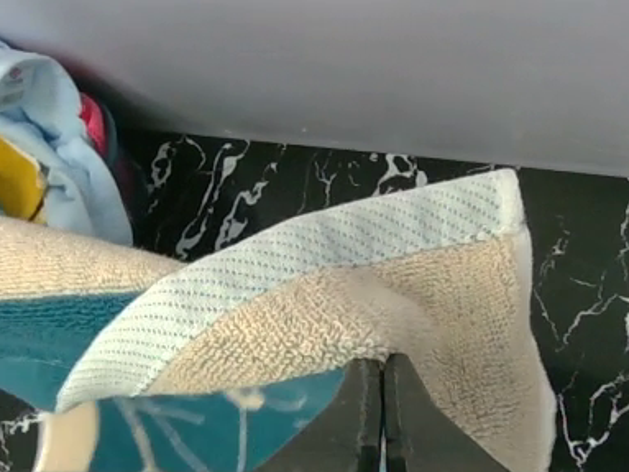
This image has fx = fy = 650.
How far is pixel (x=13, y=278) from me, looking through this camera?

19.5 cm

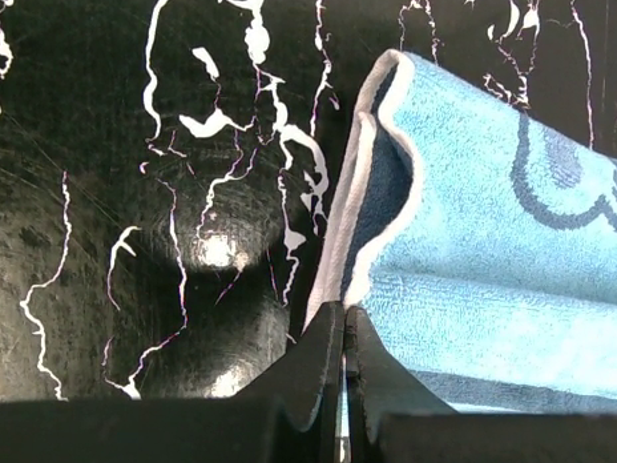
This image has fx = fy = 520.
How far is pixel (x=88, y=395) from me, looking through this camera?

17.1 cm

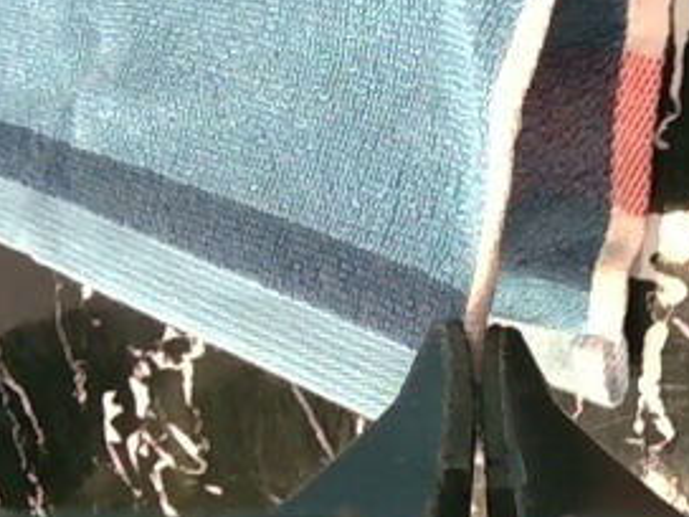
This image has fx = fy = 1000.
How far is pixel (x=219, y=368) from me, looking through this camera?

28.0 cm

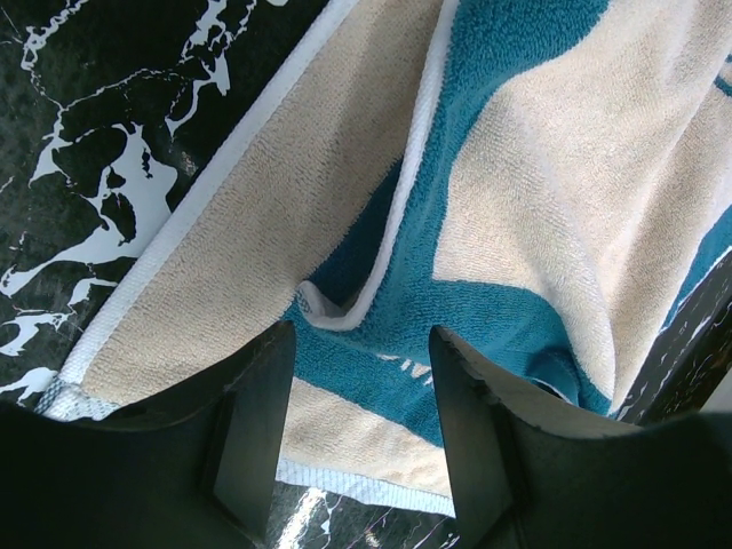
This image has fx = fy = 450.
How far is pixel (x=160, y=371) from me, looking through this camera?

15.1 cm

